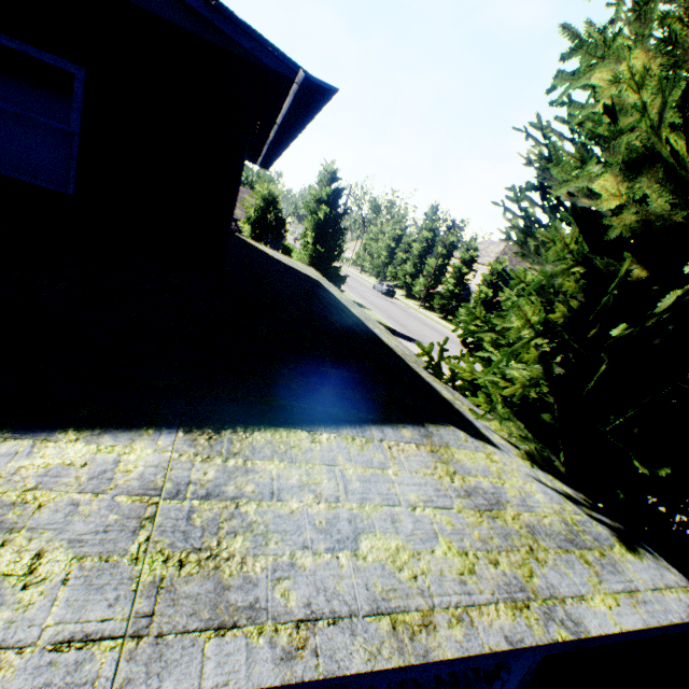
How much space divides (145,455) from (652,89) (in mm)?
6653

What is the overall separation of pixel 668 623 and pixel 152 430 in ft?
16.3

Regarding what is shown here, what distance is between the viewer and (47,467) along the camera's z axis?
2166 mm

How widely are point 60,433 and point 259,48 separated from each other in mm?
4979

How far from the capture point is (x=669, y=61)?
10.8ft

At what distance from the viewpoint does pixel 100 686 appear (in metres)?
1.50

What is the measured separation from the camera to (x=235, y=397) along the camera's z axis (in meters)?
3.32

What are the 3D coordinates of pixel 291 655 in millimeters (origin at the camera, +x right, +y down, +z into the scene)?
(-283, 1647, 1827)

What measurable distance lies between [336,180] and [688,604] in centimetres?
2739

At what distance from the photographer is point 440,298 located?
43531mm

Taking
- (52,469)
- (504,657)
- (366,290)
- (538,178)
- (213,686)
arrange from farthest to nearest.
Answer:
(366,290) → (538,178) → (504,657) → (52,469) → (213,686)

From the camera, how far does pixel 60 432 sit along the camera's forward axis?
2.39 m

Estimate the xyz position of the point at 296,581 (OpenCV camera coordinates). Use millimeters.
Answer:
(-298, 1475, 2141)

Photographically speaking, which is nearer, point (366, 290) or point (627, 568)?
point (627, 568)

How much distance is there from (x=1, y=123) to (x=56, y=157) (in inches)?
64.5

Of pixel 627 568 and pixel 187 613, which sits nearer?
pixel 187 613

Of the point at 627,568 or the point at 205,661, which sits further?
the point at 627,568

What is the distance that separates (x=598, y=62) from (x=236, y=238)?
1157 cm

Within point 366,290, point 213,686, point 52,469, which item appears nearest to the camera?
point 213,686

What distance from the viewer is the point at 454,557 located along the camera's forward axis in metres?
2.72

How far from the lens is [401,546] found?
2.62 metres

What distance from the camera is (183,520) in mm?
2199

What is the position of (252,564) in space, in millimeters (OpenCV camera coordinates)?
(-569, 1361, 2129)
